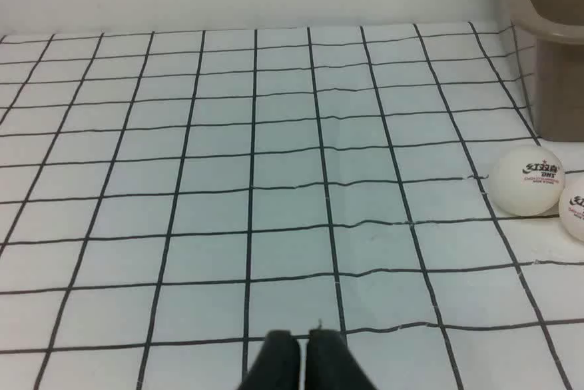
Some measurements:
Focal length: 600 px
> open gripper how much for the ball at [527, 174] in cm? Return JSON.
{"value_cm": 3.8}
> Tell me how far into the scene the ball at [527, 174] sits, measured from the camera. I need it in cm. Return JSON.
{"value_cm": 32.3}
